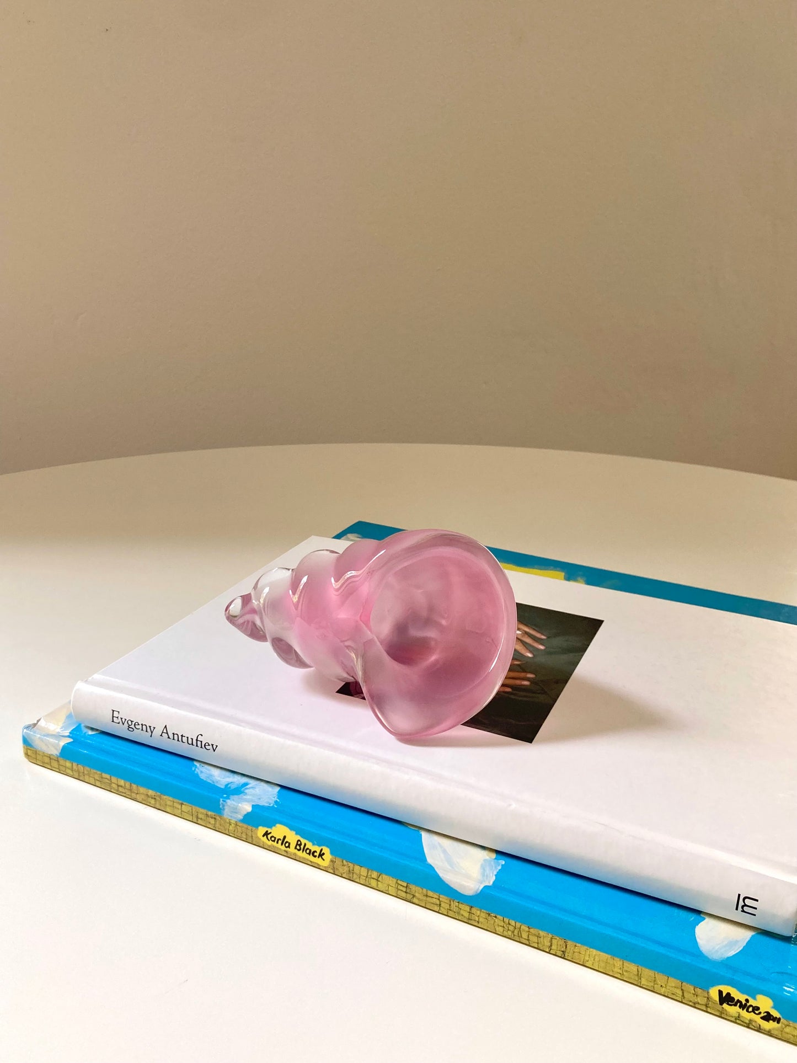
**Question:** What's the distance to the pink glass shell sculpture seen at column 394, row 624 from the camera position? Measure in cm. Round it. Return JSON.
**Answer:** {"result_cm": 53}

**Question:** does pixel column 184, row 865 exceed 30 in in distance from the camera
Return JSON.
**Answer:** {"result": false}

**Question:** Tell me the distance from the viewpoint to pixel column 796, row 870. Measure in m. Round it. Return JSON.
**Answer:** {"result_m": 0.47}

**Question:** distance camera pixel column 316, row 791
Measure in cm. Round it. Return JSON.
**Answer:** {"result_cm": 54}

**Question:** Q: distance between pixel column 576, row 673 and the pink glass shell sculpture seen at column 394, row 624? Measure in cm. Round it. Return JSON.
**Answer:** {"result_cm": 9}

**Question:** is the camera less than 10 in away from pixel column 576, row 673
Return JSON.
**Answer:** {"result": false}

